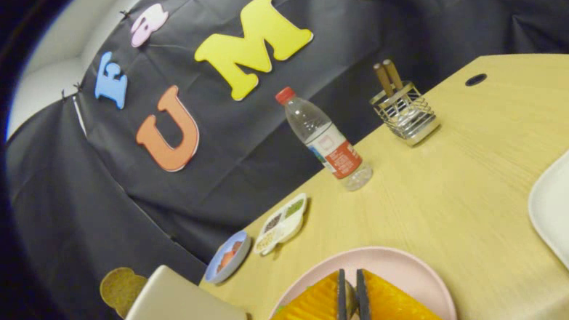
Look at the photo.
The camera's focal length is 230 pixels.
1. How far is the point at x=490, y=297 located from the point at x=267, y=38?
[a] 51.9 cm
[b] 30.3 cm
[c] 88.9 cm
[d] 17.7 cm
c
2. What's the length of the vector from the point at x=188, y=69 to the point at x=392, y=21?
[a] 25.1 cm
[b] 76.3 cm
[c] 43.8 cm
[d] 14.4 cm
b
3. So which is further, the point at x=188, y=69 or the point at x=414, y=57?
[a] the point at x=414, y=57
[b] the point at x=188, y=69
b
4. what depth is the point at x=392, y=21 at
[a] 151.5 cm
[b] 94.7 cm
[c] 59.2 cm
c
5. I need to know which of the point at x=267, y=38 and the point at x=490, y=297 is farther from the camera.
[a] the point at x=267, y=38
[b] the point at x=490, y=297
a
